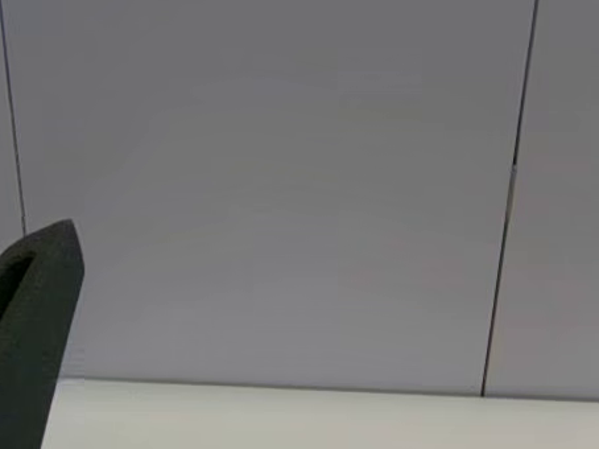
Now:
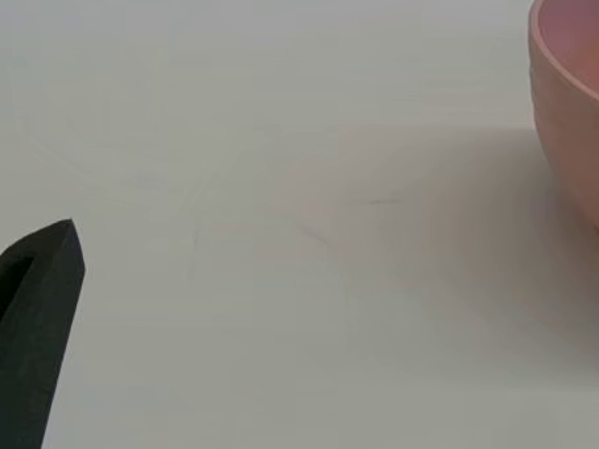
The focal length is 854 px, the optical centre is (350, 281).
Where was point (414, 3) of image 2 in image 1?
out of view
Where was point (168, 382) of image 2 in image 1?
out of view
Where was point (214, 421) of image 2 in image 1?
out of view
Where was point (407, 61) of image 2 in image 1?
out of view
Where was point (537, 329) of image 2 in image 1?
out of view
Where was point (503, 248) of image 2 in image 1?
out of view
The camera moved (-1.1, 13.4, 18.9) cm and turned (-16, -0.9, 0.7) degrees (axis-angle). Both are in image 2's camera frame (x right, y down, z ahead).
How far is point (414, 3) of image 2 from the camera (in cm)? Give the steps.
Match in image 1: out of view, so can't triangulate
Depth ~ 47.4 cm
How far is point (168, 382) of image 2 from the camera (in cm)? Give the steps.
Match in image 1: out of view, so can't triangulate
Depth ~ 25.8 cm
